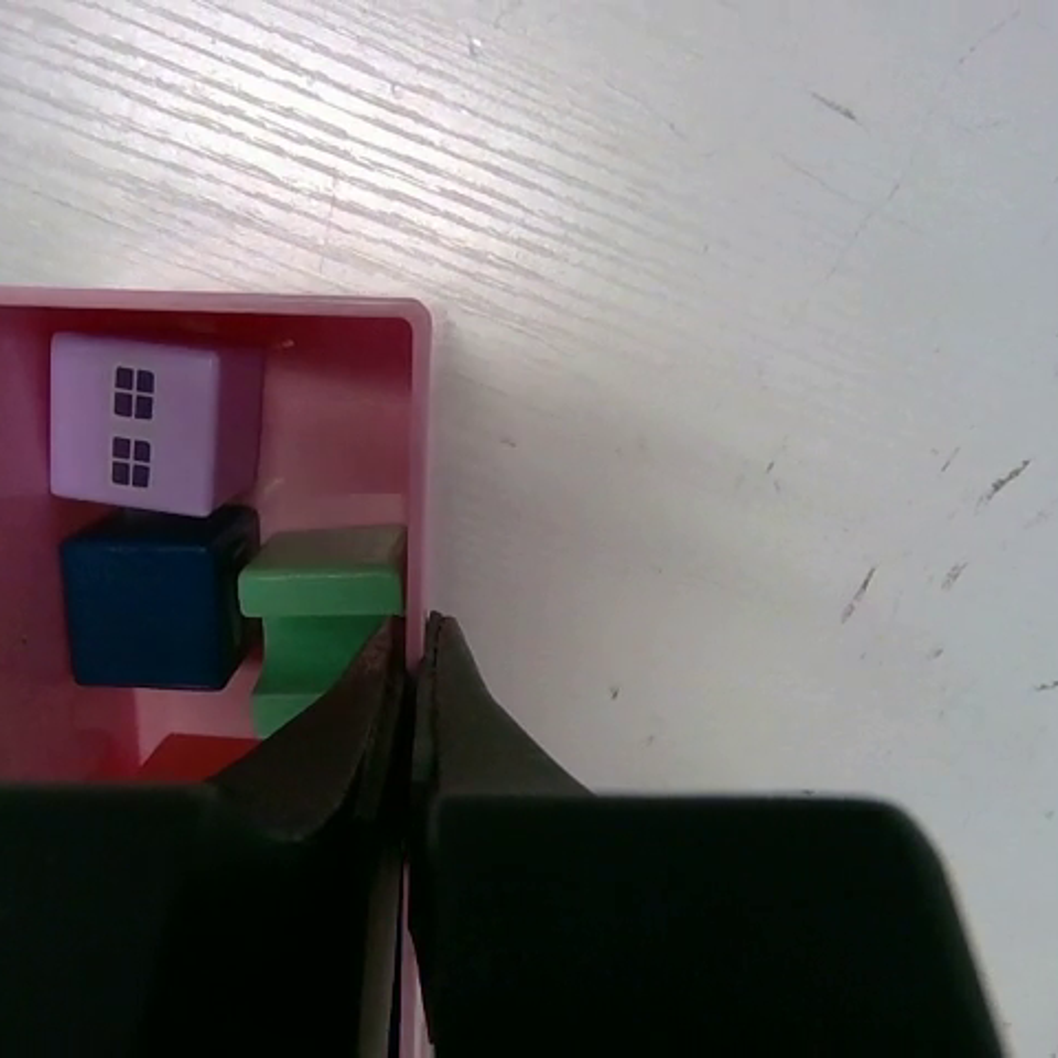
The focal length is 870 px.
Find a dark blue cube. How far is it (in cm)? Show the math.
Position in the image: (155, 618)
Endpoints: (67, 597), (236, 597)
Apparent size = 236 - 67 = 169 px
True size ~ 3.0 cm
Depth = focal length * true size / apparent size = 870 * 3.0 / 169 = 15.4 cm
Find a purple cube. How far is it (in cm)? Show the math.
Position in the image: (155, 424)
Endpoints: (144, 507), (160, 344)
Apparent size = sqrt((160 - 144)**2 + (507 - 344)**2) = 164 px
True size ~ 2.8 cm
Depth = focal length * true size / apparent size = 870 * 2.8 / 164 = 14.9 cm
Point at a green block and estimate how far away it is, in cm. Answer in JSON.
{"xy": [311, 571], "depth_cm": 15.7}
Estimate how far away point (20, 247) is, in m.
0.172
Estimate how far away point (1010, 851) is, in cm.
24.0
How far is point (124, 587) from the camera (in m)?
0.155
